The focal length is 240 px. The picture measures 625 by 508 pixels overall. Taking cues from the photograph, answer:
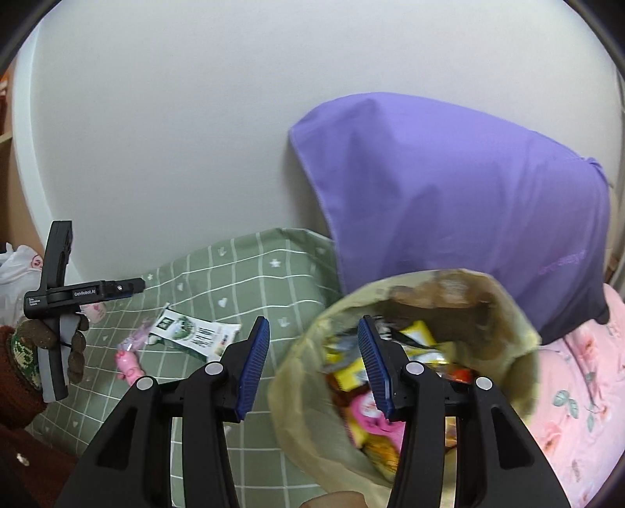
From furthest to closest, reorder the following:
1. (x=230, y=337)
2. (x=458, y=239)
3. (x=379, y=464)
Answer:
(x=230, y=337) → (x=458, y=239) → (x=379, y=464)

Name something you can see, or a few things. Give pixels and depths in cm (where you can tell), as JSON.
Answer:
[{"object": "white plastic bag", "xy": [16, 270]}, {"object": "yellowish trash bag", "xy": [508, 352], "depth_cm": 13.5}, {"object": "pink floral blanket", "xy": [578, 391]}, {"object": "purple pillow", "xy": [449, 195], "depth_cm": 25.9}, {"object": "white wall", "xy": [176, 117], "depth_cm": 27.6}]

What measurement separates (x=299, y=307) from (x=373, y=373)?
257mm

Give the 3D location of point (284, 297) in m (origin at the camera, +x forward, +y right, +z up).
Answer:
(0.345, -0.040, -0.051)

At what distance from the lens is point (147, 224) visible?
0.369 metres

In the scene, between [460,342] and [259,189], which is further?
[259,189]

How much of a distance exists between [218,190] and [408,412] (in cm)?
38.7

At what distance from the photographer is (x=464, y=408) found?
0.190 ft

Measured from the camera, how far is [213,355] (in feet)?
0.930

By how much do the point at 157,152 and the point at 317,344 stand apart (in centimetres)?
37.0

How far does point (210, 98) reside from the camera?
271 millimetres

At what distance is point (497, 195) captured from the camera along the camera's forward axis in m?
0.254

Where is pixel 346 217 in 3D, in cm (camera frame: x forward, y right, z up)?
(31.6, 4.5, 6.0)

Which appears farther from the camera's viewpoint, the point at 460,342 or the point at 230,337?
the point at 230,337

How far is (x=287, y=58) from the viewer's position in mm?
251

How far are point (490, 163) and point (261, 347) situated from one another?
1.173 ft

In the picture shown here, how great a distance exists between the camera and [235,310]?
341 mm

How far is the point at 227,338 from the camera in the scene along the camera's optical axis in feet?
1.003
